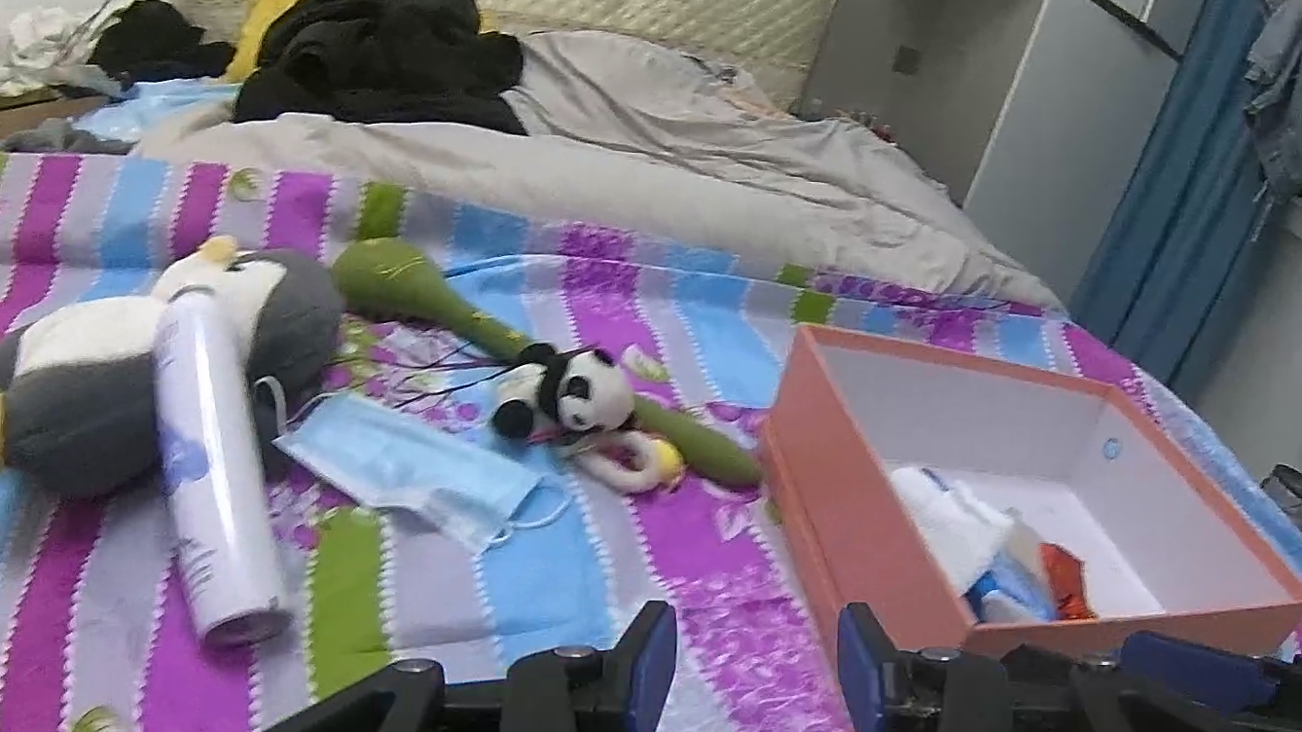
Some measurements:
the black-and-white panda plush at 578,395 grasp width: 6.5 centimeters
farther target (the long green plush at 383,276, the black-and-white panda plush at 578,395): the long green plush
